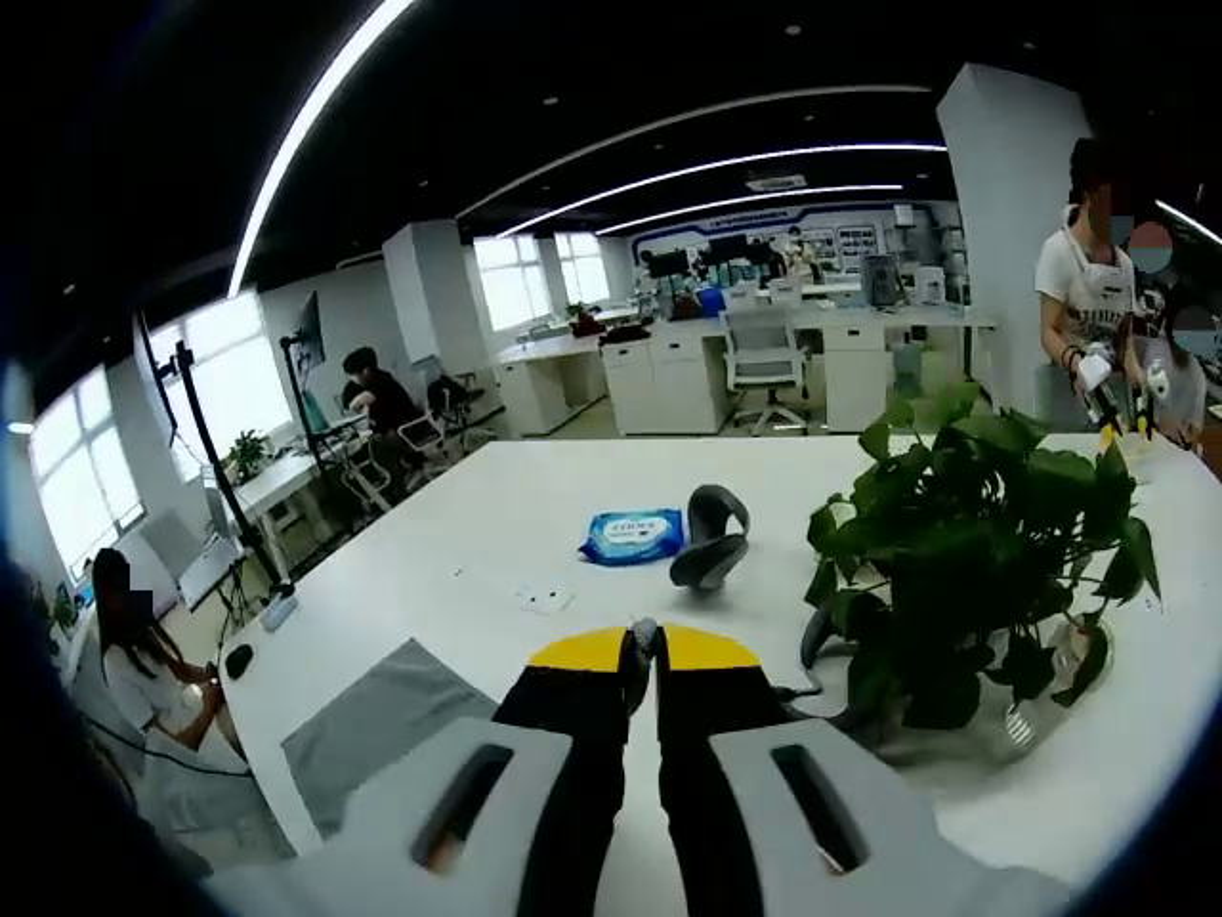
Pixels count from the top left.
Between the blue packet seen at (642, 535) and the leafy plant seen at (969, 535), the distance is fifty-two centimetres.
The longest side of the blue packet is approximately sixteen centimetres.
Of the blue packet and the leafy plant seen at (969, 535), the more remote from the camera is the blue packet.
